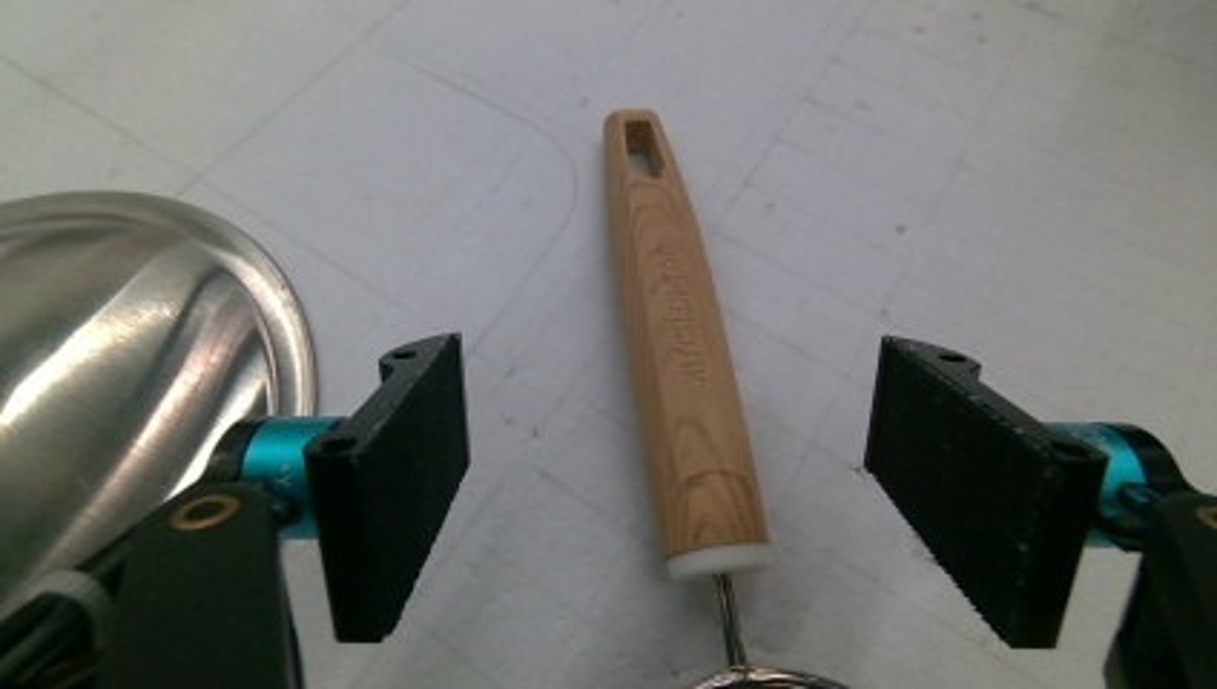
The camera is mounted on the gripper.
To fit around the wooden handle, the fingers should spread 21 mm.
